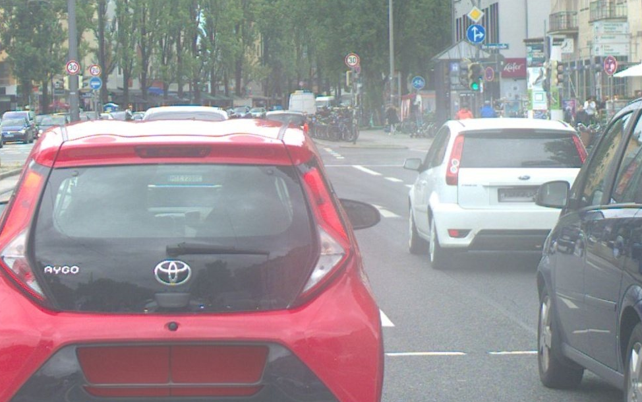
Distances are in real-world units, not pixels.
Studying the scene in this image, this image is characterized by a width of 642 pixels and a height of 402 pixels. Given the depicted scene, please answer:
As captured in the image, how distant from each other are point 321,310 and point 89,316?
841mm

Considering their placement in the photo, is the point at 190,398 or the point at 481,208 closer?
the point at 190,398

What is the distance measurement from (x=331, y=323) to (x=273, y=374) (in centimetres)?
28

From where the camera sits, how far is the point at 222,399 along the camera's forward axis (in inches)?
322

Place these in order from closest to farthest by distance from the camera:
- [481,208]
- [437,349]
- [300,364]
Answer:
[300,364]
[437,349]
[481,208]

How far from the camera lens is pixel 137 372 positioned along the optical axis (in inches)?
318

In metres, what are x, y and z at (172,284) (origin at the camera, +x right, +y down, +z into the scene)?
(-0.53, 0.30, 8.14)

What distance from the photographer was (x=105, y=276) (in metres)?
8.13

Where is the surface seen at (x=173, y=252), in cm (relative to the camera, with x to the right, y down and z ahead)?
(-54, 18, 815)

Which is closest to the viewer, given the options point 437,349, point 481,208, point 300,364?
point 300,364

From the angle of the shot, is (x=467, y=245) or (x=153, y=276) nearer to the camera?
(x=153, y=276)

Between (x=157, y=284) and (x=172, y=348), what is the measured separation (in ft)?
0.77

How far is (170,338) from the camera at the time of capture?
26.7ft

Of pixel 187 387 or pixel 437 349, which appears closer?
pixel 187 387

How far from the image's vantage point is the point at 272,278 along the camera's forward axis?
818 centimetres

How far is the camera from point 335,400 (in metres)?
8.15

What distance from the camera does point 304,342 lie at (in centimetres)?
816

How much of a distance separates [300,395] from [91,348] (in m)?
0.77

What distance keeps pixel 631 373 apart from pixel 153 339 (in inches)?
112

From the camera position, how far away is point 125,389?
8.19 meters

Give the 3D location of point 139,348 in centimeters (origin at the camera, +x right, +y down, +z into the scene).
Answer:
(-65, 53, 812)

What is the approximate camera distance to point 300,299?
8192 mm

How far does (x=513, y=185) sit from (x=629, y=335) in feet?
35.7
